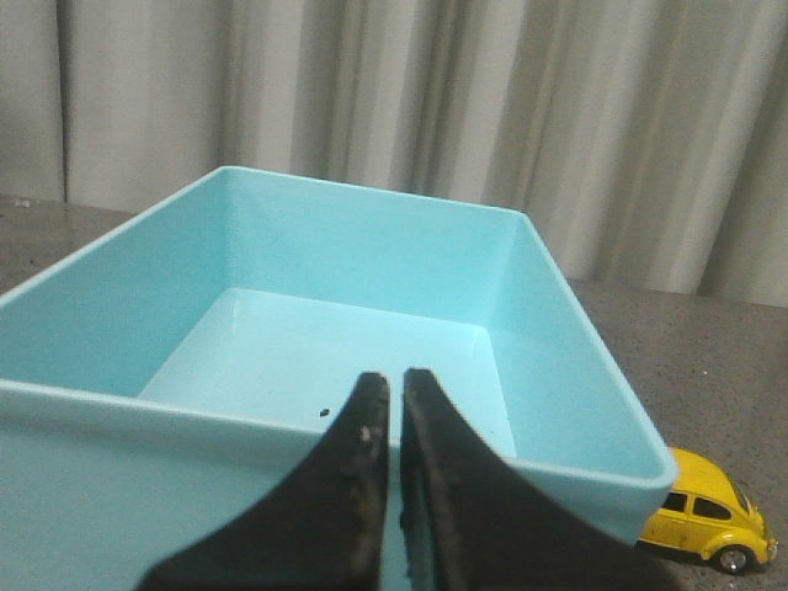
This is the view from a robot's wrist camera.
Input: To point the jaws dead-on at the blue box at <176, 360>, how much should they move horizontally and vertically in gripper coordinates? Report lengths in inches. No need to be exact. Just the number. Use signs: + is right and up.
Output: [-5, -5]
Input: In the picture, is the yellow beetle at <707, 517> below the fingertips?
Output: yes
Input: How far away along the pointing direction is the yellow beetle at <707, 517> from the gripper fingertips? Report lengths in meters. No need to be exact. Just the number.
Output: 0.14
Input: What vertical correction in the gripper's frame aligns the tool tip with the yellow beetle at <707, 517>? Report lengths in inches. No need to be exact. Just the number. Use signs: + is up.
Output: -6
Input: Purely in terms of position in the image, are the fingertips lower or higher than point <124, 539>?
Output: higher
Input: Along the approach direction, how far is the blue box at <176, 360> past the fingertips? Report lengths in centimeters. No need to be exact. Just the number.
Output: 25
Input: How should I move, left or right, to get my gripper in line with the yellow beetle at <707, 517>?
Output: right
